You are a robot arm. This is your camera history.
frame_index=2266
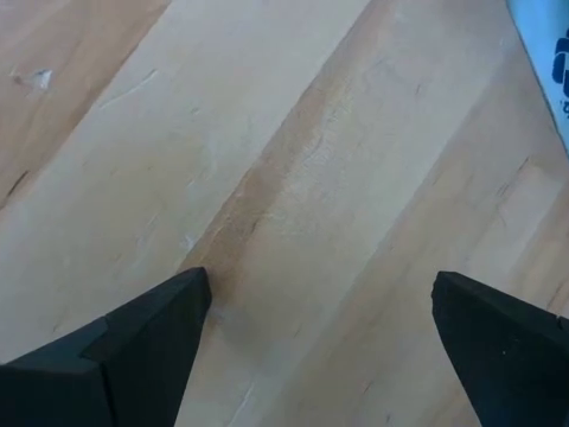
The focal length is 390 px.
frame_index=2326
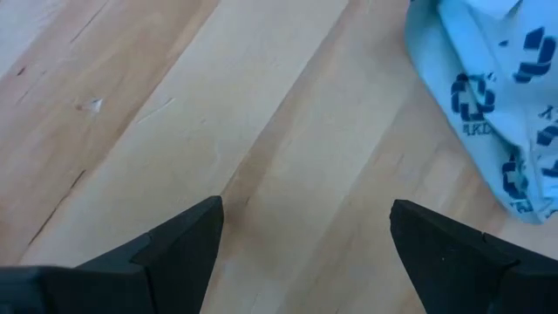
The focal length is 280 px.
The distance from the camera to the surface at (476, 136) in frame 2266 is 12.4 centimetres.
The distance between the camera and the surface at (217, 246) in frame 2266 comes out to 11.1 centimetres.
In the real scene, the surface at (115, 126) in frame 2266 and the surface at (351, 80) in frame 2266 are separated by 6.9 centimetres, point to point.
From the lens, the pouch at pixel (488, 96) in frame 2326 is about 12.2 centimetres away.
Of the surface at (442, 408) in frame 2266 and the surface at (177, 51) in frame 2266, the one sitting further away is the surface at (442, 408) in frame 2266.
